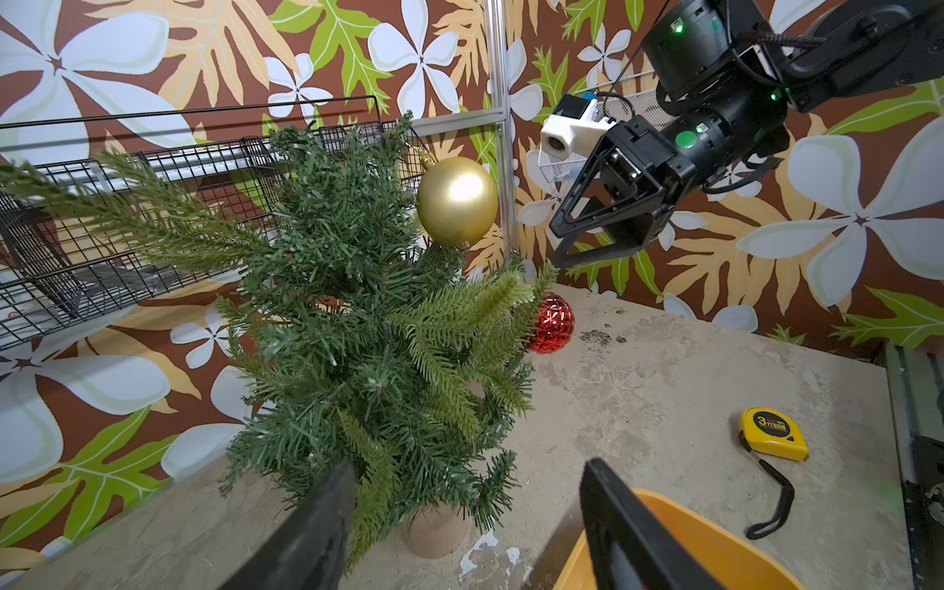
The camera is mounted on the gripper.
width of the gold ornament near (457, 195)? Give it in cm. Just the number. 5.3
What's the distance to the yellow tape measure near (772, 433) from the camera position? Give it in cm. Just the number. 39.2
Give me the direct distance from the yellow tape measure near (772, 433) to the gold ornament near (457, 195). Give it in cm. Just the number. 46.1
